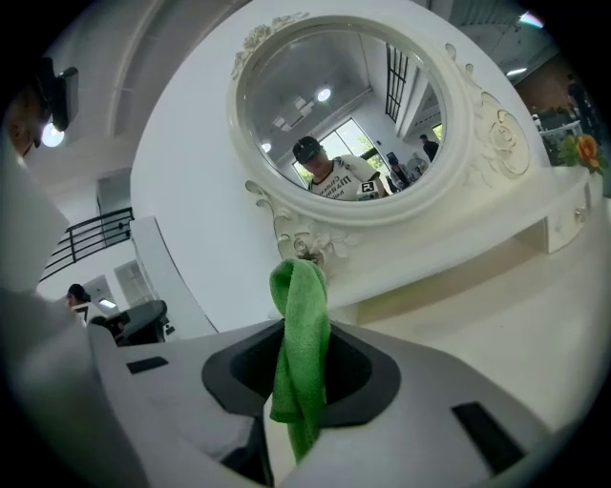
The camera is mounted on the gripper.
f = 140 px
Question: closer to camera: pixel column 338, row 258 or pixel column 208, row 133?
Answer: Pixel column 338, row 258.

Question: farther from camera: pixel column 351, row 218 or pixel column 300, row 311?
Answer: Pixel column 351, row 218.

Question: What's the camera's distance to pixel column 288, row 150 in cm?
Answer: 33.1 centimeters.

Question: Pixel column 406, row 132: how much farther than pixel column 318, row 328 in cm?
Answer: 13.4 centimeters.

